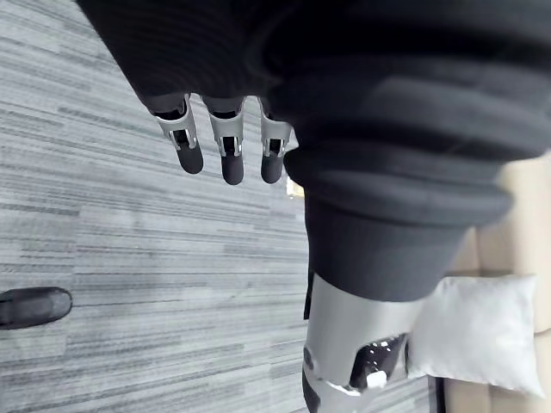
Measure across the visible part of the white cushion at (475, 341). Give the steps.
Actual size ≈ 38.7 cm
Opposite edges: (475, 277), (476, 382)
Size in pixels = sqrt((476 - 475)^2 + (382 - 277)^2) = 105 px
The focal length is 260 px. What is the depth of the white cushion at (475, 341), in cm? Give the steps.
Depth = focal length * actual size / size in pixels = 260 * 38.7 / 105 = 95.8 cm
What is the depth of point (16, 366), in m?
0.449
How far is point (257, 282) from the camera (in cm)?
70.6
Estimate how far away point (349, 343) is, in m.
0.065
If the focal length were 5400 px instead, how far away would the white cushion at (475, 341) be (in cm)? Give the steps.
Depth = focal length * actual size / size in pixels = 5400 * 38.7 / 105 = 1990.3 cm
